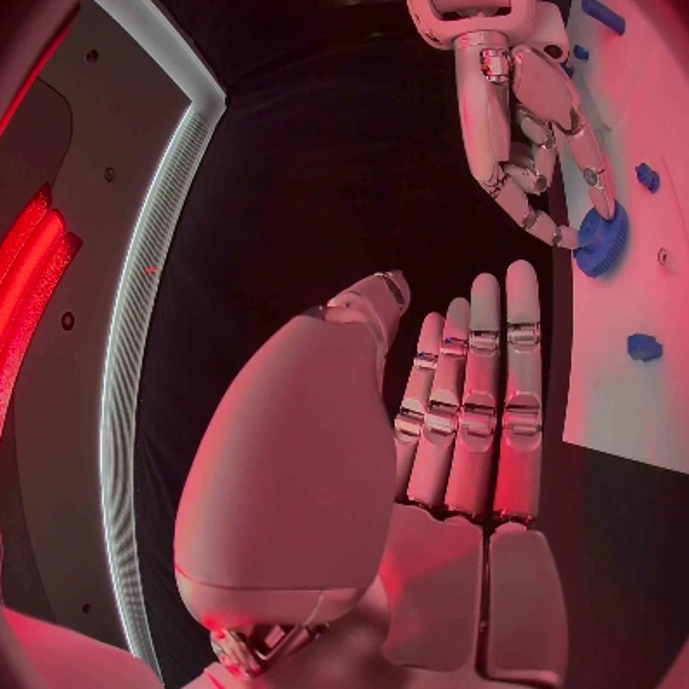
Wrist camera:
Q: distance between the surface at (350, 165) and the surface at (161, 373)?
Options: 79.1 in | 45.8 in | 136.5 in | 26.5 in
45.8 in

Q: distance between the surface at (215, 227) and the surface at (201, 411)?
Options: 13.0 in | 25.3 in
25.3 in

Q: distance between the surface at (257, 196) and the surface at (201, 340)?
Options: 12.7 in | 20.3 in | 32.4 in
20.3 in

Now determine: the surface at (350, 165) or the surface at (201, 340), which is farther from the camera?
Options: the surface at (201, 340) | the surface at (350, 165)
the surface at (201, 340)

